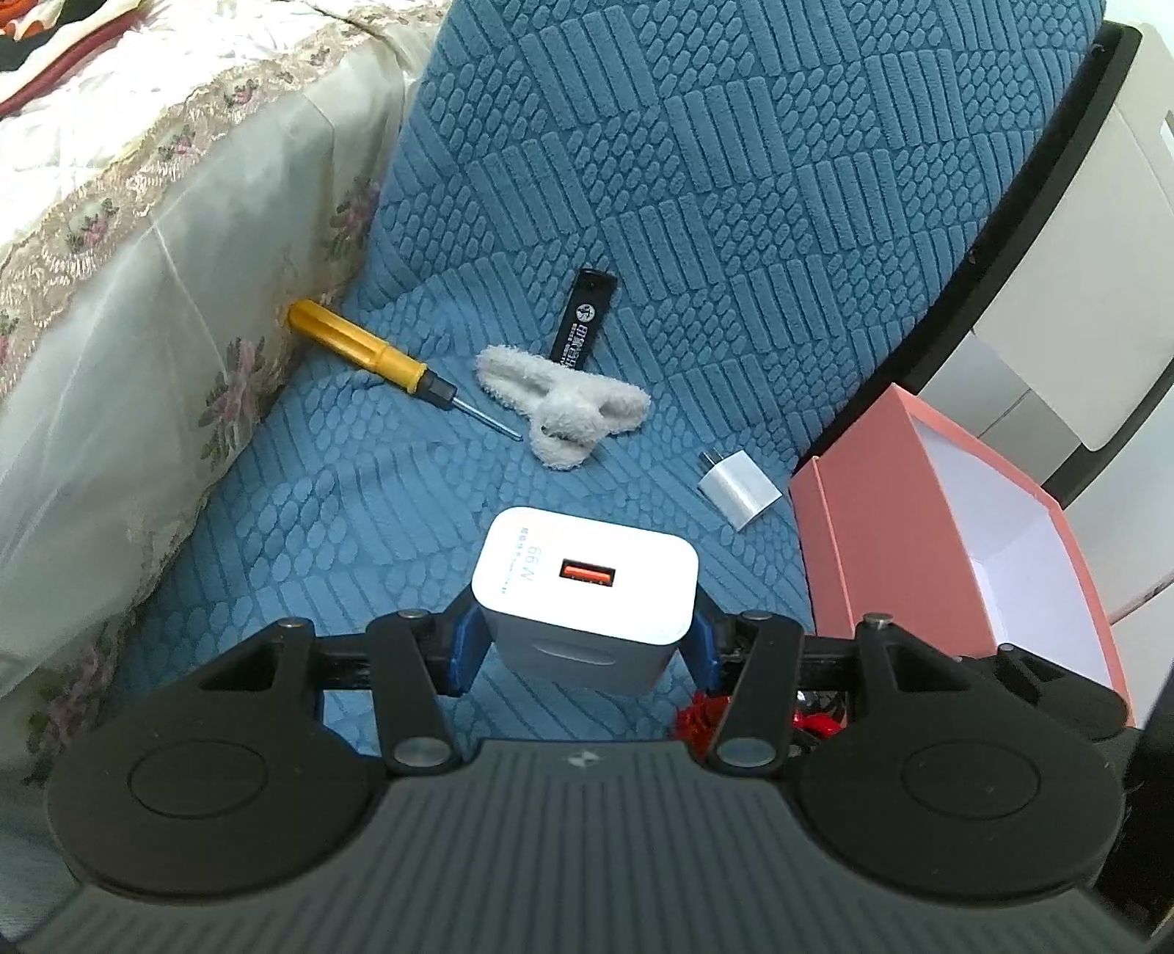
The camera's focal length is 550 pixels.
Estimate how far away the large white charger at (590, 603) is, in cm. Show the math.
Physical size ~ 4.8 cm
Endpoints: (471, 581), (690, 623)
Apparent size = sqrt((690 - 471)**2 + (623 - 581)**2) = 223 px
Distance = focal length * physical size / apparent size = 550 * 4.8 / 223 = 11.8 cm
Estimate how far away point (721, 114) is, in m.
0.256
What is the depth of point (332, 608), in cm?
21.7
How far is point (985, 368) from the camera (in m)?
0.662
